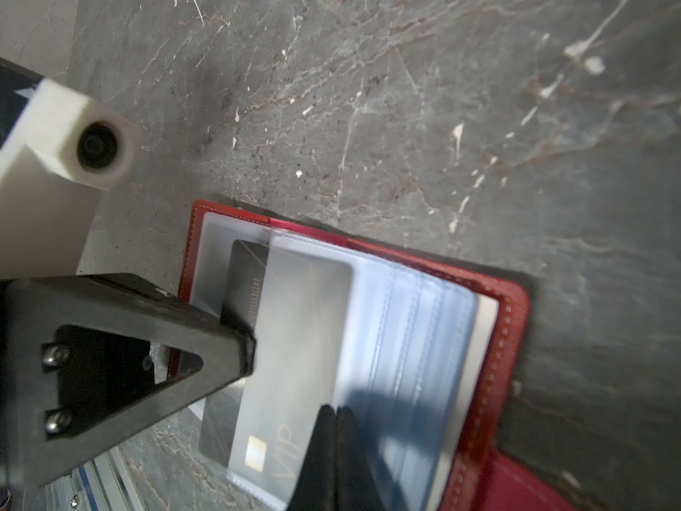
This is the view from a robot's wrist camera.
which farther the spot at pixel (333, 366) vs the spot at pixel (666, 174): The spot at pixel (333, 366)
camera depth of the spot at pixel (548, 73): 8cm
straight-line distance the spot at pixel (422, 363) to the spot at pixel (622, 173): 6cm
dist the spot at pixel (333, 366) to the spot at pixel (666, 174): 10cm
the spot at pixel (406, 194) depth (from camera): 10cm
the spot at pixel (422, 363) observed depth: 8cm
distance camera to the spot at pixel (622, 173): 7cm
